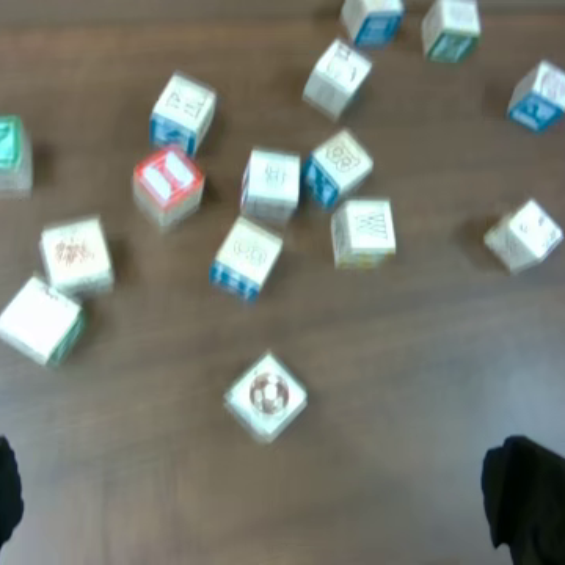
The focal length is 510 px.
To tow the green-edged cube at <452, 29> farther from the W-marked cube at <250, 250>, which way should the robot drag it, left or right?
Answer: right
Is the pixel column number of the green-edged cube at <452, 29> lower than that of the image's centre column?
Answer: no
